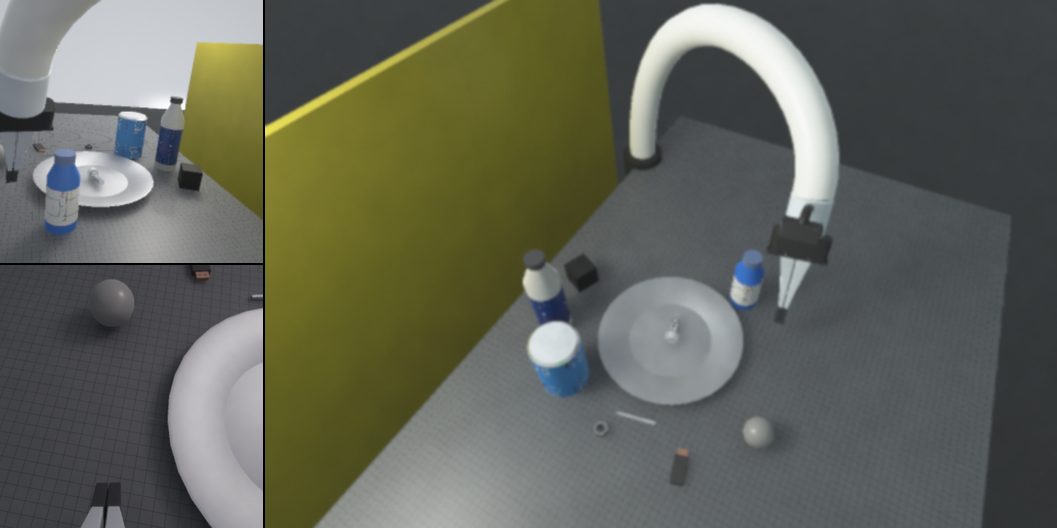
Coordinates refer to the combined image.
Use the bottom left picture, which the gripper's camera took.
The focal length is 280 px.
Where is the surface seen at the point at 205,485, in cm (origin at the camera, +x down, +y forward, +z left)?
(6.7, 20.9, -5.6)

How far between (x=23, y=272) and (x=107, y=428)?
203mm

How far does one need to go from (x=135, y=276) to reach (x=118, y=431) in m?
0.177

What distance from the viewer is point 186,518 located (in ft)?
0.698

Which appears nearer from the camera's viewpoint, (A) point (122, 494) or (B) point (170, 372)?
(A) point (122, 494)

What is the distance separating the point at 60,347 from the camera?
27.0 centimetres

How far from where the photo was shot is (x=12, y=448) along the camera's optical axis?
232mm

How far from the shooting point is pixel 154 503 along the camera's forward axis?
217 mm

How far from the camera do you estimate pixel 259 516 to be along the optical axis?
204 mm

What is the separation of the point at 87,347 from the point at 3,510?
15.7 cm

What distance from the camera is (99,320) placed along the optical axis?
10.22 inches

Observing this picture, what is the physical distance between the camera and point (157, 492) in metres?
0.220

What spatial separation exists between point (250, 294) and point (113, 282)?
155 mm

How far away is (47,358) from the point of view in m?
0.265

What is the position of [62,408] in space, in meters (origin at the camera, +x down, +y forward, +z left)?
(0.011, 0.246, 0.061)
